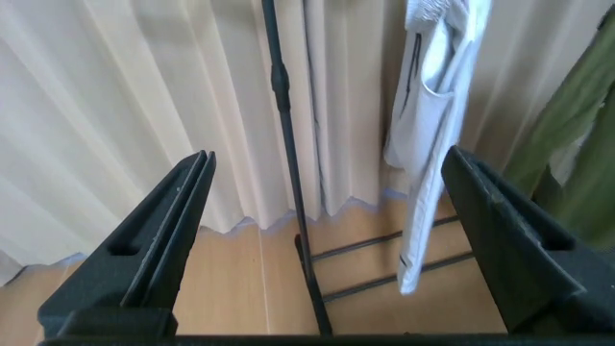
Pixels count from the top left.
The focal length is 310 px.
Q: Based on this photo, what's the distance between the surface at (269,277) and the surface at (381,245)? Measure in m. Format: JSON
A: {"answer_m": 0.45}
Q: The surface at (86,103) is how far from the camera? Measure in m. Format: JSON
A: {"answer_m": 0.77}
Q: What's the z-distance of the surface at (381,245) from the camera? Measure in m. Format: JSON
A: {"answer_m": 1.21}
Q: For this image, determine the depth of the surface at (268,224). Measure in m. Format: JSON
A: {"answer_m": 1.28}
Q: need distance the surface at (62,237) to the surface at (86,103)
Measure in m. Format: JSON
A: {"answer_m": 0.72}
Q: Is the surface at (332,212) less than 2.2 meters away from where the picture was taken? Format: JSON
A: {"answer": true}
